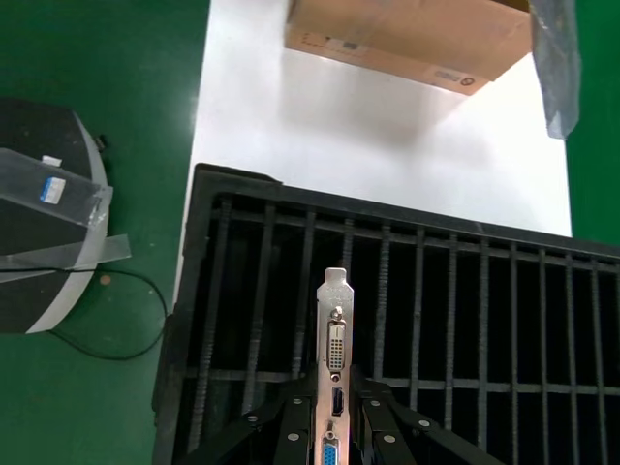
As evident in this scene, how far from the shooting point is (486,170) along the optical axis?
0.58m

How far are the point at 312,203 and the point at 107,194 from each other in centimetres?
67.0

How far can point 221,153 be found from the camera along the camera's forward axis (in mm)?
472

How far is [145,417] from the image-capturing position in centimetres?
99.4

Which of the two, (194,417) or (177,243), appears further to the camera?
(177,243)

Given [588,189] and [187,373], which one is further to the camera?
[588,189]

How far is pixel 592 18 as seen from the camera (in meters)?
0.91

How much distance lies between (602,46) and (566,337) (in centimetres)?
82.5

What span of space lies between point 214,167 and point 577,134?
964 millimetres

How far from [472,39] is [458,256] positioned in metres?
0.28

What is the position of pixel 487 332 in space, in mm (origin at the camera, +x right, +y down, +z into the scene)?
(183, 102, 394)

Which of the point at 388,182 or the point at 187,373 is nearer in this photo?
the point at 187,373

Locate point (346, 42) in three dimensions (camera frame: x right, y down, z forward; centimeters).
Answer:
(4.5, -25.5, 49.9)

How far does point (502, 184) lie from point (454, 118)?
4.98 inches

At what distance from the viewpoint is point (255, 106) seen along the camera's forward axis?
1.620ft

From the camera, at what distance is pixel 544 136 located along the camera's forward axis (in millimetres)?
628

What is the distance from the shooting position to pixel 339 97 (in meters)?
0.53

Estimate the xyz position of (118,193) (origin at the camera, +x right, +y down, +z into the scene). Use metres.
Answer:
(-0.541, -0.117, 1.057)

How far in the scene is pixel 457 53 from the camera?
502mm

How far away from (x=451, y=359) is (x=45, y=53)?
1.29 meters

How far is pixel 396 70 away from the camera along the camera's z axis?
1.796 feet

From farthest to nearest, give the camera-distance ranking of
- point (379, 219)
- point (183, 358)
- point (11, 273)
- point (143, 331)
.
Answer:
point (143, 331)
point (11, 273)
point (379, 219)
point (183, 358)

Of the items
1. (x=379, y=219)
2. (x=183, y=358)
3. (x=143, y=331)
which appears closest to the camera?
(x=183, y=358)
